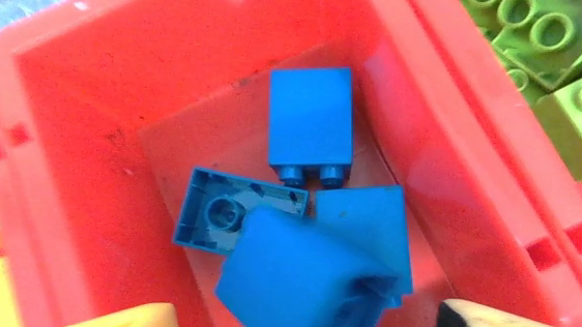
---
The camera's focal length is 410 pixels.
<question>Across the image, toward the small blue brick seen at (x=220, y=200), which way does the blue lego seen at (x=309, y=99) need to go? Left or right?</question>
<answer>left</answer>
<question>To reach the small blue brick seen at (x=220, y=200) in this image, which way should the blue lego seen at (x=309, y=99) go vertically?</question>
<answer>down</answer>
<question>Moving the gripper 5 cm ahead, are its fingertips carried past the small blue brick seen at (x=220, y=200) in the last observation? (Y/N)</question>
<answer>N</answer>
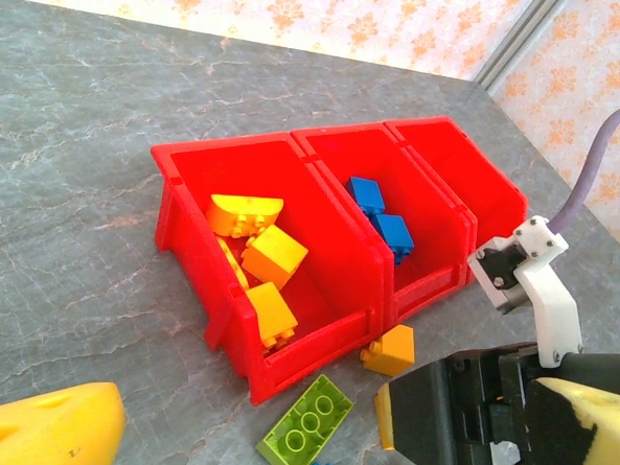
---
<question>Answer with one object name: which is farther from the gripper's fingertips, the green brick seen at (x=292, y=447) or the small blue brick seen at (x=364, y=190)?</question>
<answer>the small blue brick</answer>
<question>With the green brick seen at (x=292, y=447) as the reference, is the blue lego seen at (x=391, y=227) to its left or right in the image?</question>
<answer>right</answer>
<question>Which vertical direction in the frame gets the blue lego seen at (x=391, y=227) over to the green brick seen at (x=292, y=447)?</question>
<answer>down</answer>
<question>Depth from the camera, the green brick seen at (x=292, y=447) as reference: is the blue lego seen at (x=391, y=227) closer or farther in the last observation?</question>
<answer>farther</answer>
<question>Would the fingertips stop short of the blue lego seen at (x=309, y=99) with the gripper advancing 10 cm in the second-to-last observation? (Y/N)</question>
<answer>N</answer>
